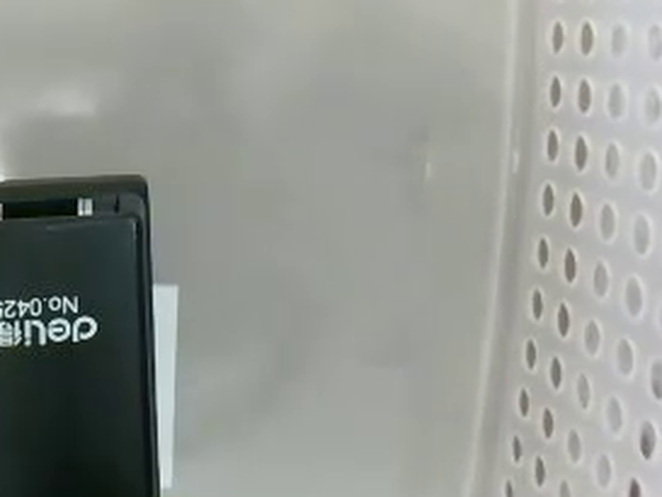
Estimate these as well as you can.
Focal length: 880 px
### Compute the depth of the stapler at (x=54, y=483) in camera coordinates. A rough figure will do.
~0.10 meters

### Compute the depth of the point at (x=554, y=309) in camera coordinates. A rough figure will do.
~0.19 meters

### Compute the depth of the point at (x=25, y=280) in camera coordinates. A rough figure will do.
~0.10 meters

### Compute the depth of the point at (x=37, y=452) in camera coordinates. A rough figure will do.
~0.10 meters

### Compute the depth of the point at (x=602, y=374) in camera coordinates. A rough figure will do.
~0.17 meters

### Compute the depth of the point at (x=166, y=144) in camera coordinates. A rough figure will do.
~0.18 meters

